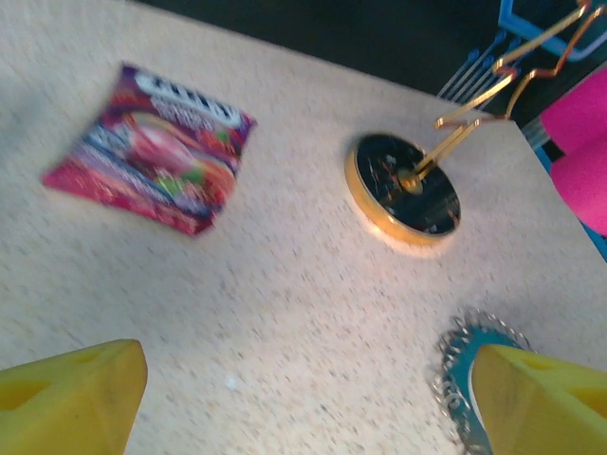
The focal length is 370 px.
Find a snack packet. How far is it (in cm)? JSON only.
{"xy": [158, 155], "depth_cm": 28.8}
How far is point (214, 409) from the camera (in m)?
0.238
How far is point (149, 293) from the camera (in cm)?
25.9
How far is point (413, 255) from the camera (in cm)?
40.0
